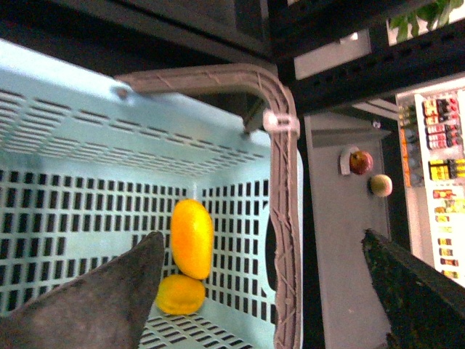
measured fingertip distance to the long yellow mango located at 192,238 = 13 inches
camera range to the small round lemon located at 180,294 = 16 inches
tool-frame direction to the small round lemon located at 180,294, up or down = down
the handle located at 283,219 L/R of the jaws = right
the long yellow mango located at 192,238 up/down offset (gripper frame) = down by 9 inches
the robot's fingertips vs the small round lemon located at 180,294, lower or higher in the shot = higher
